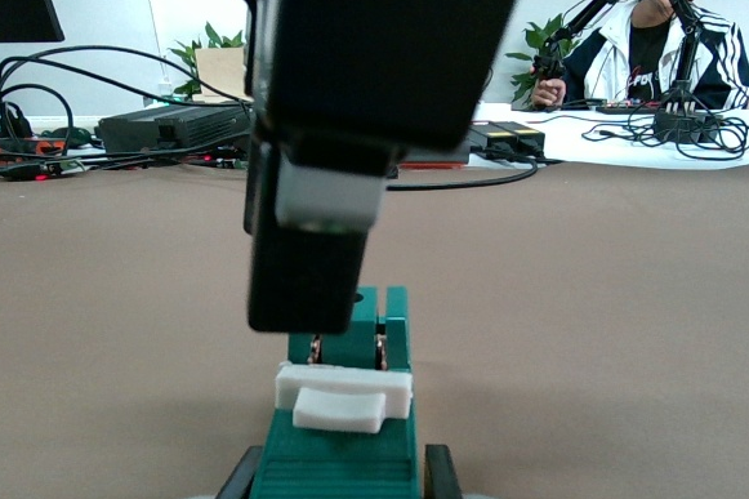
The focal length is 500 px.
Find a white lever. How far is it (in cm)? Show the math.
Position in the image: (344, 401)
Endpoints: (276, 393), (410, 404)
Apparent size = sqrt((410 - 276)**2 + (404 - 393)**2) = 134 px
True size ~ 3.7 cm
Distance = focal length * true size / apparent size = 500 * 3.7 / 134 = 13.8 cm
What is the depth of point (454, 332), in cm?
25.6
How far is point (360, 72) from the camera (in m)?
0.078
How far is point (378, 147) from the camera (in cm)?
8.9
